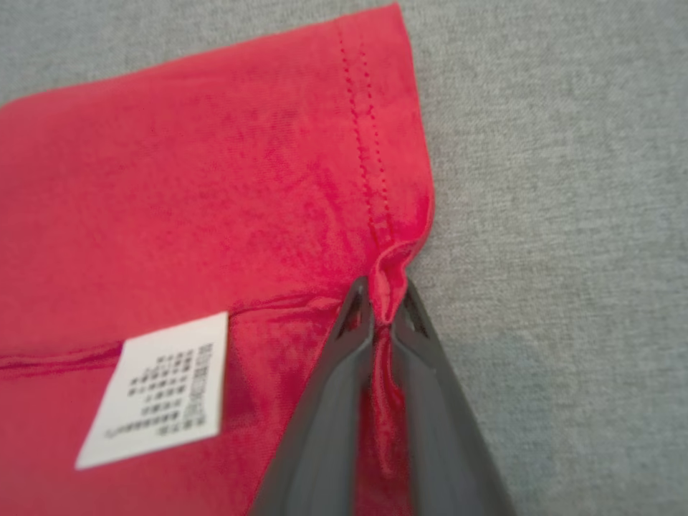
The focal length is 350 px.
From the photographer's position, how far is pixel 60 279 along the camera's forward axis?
10.6 cm

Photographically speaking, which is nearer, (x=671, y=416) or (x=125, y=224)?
(x=671, y=416)

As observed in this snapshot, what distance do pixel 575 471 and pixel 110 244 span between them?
0.454 feet

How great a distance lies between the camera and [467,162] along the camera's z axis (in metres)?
0.095

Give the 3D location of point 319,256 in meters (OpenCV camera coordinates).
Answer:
(-0.007, -0.001, 0.096)

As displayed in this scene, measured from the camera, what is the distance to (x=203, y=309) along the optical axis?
100 millimetres

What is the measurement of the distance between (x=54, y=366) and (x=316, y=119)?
4.03 inches

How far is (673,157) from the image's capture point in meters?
0.087

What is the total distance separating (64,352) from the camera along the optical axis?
0.103 m

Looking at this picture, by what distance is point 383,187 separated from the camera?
9.4 centimetres

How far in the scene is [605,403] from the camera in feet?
0.270

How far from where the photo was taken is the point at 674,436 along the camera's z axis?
0.079 meters

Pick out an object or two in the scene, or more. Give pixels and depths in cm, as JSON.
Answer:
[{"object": "stitched hem", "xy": [368, 144], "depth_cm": 9.5}]

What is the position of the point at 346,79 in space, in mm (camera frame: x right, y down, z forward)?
(1, -50, 97)

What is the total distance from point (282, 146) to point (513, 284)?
7.3 centimetres

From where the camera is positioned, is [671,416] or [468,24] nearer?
[671,416]

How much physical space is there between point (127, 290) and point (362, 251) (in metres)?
0.067

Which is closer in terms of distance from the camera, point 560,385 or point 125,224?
point 560,385
